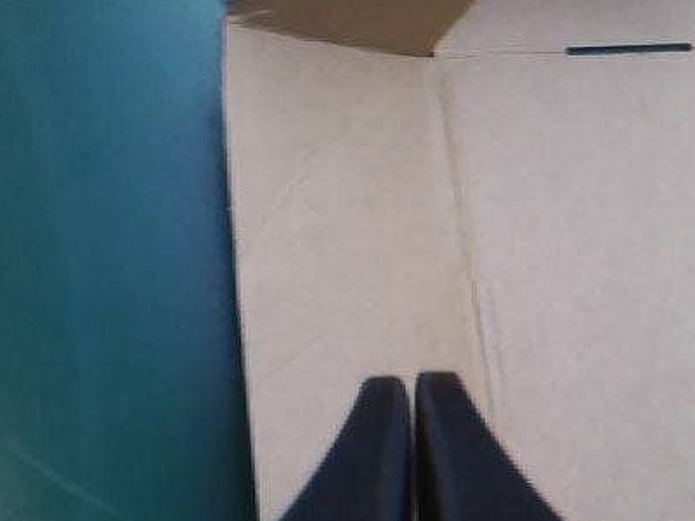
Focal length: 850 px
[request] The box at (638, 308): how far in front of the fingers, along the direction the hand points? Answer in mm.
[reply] 220 mm
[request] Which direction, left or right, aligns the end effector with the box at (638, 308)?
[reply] right
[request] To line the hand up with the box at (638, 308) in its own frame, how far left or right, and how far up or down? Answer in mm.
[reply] right by 99 mm and down by 93 mm
